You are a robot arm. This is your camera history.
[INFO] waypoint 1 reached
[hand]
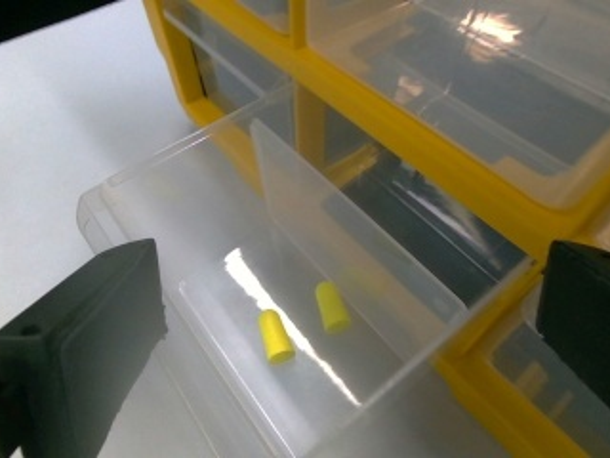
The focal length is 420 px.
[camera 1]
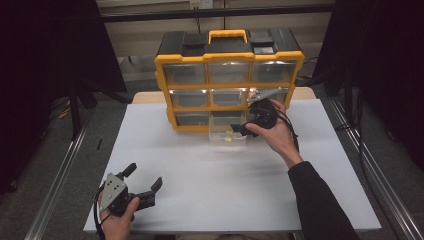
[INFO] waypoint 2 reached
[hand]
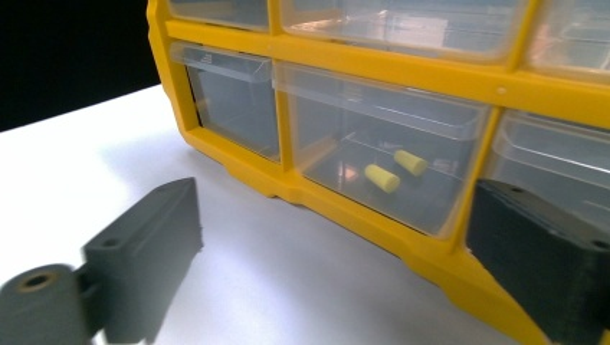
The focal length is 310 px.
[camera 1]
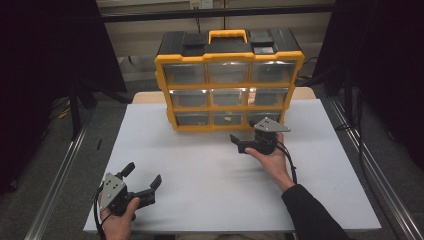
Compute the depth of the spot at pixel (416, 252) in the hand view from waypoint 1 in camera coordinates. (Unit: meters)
That's 0.236m.
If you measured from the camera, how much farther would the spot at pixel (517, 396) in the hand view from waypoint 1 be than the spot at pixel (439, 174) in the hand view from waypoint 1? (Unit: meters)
Close to 0.041m.
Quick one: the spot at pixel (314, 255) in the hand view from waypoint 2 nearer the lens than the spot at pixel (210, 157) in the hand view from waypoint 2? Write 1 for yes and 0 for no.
1
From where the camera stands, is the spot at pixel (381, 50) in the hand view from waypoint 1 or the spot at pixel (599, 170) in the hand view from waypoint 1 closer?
That would be the spot at pixel (599, 170) in the hand view from waypoint 1.
